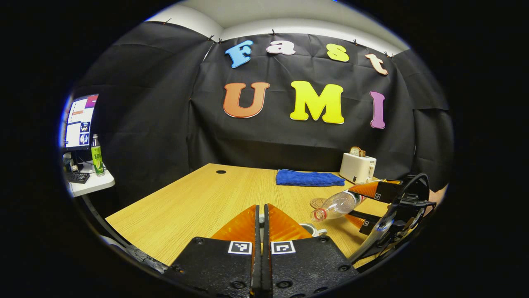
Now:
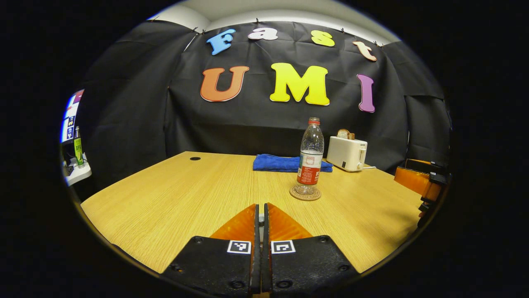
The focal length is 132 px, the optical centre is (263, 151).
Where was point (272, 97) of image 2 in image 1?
[292, 116]
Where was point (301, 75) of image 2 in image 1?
[318, 94]
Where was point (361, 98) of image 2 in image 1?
[373, 116]
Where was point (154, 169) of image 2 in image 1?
[183, 181]
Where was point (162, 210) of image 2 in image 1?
[206, 222]
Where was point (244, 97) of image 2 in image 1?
[266, 114]
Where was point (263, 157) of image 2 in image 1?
[284, 173]
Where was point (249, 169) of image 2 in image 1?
[273, 184]
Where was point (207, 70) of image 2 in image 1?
[228, 84]
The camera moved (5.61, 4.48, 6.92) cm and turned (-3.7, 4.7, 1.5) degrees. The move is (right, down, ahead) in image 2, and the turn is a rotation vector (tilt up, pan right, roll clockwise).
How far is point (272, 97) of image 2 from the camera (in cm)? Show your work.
In image 1: (292, 116)
Lens distortion: too large to triangulate
Depth ≈ 66.8 cm
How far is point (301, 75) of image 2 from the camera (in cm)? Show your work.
In image 1: (318, 94)
Lens distortion: too large to triangulate
Depth ≈ 63.8 cm
